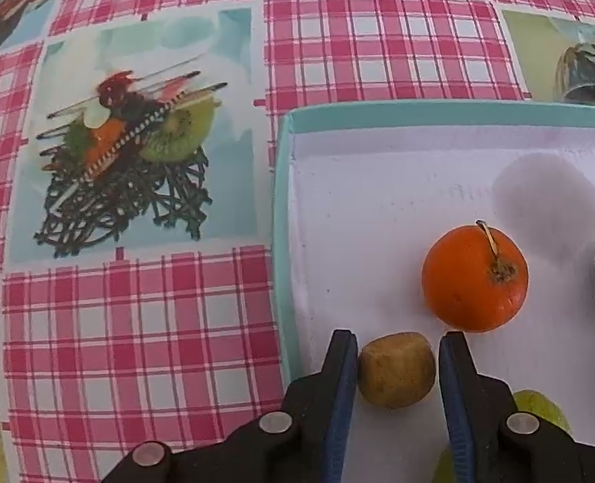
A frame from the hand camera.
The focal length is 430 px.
**Question:** Could you estimate how far the tablecloth near 145,297 is from the camera (meters)? Reply in plain English.
**Answer:** Looks like 0.148 m.

**Question:** How far away from the viewer does the spot at pixel 252,185 sit (meters)? Reply in plain English.
**Answer:** I'd estimate 0.162 m.

**Question:** Answer this for the image: the spot at pixel 417,395 closer to the camera than the spot at pixel 183,361? (Y/N)
**Answer:** Y

**Question:** how far the tablecloth near 145,297 from the spot at pixel 417,395
Give it in meters. Reply in plain English.
**Answer:** roughly 0.100 m

**Question:** How far from the camera would you say the spot at pixel 529,196 is (meters)? Reply in plain English.
**Answer:** I'd estimate 0.157 m.

